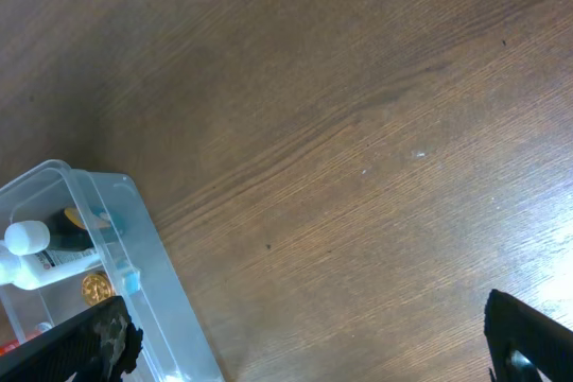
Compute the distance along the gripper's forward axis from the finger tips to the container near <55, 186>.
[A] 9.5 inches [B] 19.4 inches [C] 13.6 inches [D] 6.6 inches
A
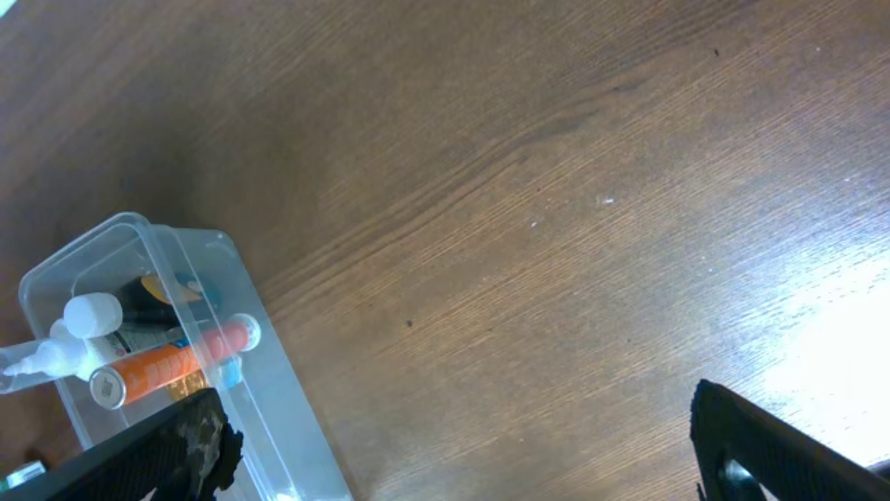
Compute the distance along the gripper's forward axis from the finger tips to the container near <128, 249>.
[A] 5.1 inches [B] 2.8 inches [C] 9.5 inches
C
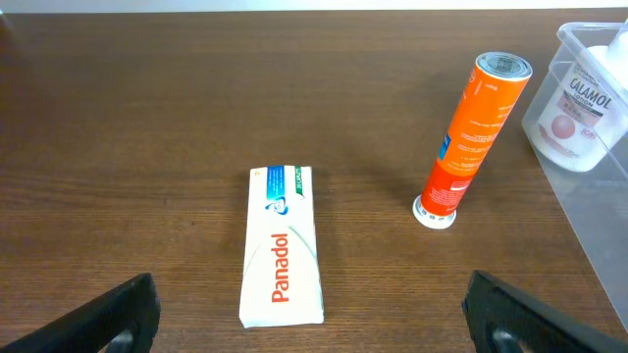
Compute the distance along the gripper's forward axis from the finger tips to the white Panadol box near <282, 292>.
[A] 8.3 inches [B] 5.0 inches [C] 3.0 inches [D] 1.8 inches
C
